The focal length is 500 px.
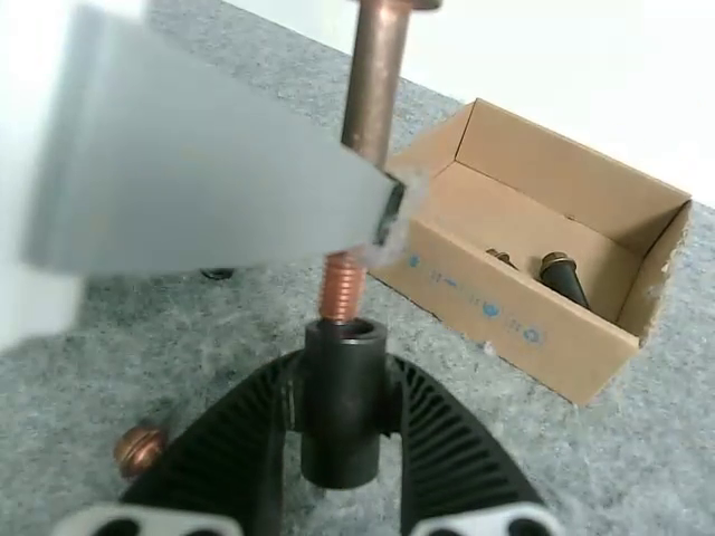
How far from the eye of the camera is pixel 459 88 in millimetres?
450

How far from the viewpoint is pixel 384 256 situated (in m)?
0.11

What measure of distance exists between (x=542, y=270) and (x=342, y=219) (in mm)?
232

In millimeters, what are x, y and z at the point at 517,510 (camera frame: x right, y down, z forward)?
(22, 37, 77)

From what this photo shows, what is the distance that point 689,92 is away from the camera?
365 mm

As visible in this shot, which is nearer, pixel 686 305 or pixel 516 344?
pixel 516 344

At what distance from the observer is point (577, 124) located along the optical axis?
417 mm

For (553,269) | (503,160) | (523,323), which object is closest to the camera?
(523,323)

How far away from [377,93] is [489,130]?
27.1cm

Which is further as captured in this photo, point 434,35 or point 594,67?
point 434,35

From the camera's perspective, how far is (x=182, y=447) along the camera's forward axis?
88 millimetres

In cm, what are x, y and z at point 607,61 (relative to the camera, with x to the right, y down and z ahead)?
(17.8, -15.6, 38.1)

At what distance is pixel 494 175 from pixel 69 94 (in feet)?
1.14

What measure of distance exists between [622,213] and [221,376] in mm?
263

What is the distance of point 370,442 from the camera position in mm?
115

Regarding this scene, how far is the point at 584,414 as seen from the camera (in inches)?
9.27

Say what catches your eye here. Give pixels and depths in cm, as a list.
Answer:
- black sleeve (341,403): 10.9 cm

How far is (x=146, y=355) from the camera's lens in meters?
0.22
